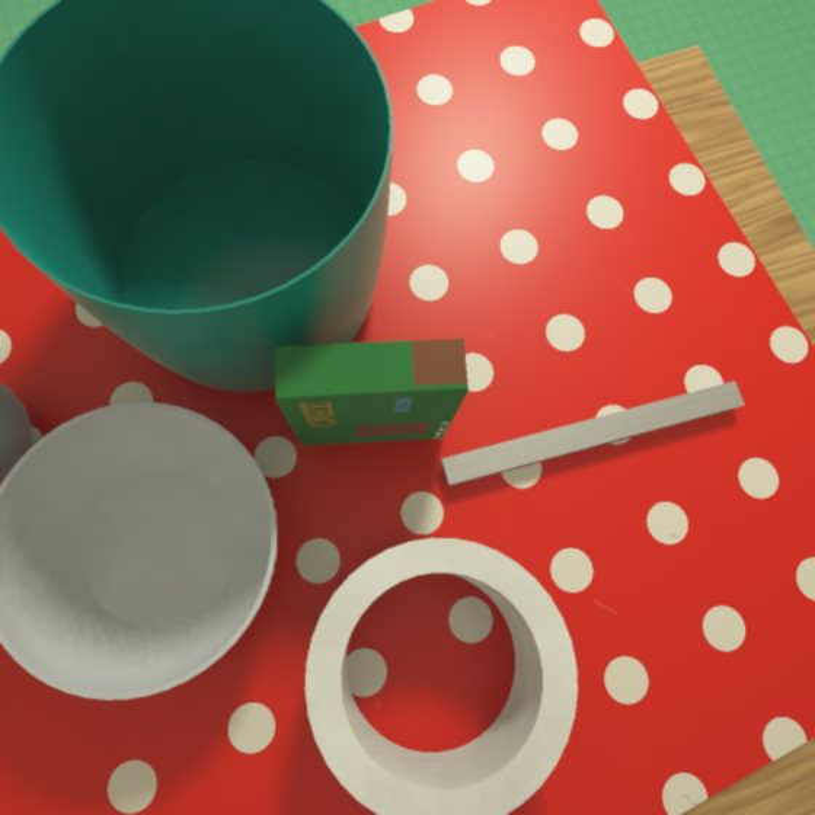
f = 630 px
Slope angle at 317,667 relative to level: 0 degrees
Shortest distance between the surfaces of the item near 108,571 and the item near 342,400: 2.0 centimetres
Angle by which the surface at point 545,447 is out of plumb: 90 degrees
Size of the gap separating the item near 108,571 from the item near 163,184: 1.6 centimetres
